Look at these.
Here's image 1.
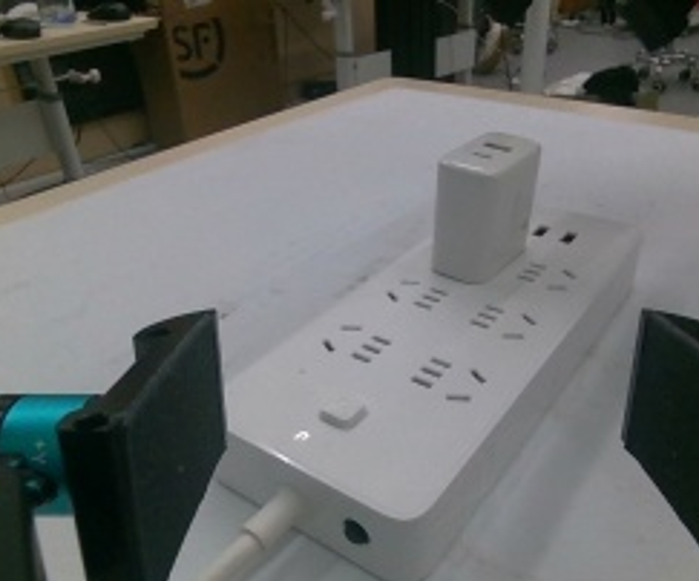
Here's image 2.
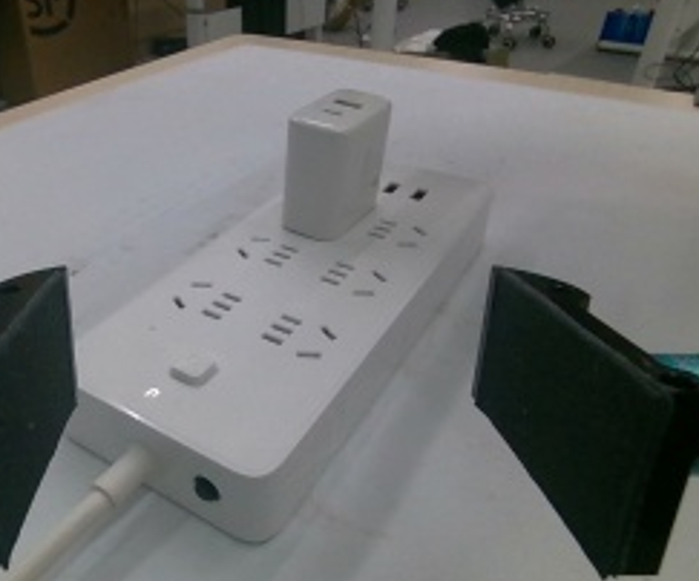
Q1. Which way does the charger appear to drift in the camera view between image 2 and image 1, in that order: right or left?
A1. right

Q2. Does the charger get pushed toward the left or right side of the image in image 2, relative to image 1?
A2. left

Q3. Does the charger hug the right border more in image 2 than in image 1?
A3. no

